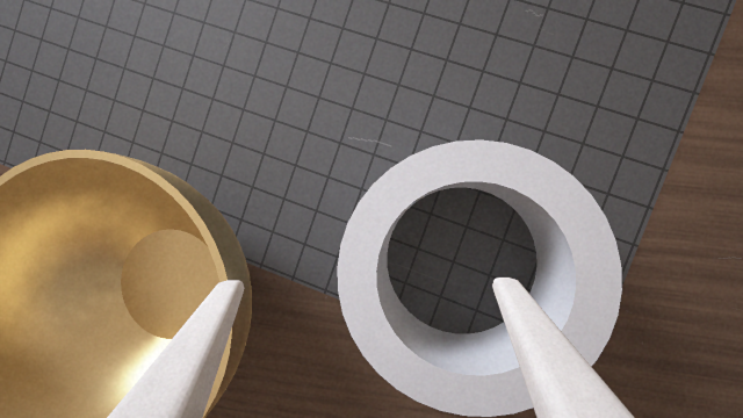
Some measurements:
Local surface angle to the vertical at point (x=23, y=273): 26 degrees
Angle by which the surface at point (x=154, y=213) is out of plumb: 50 degrees
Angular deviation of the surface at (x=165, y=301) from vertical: 90 degrees
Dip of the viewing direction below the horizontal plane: 83 degrees
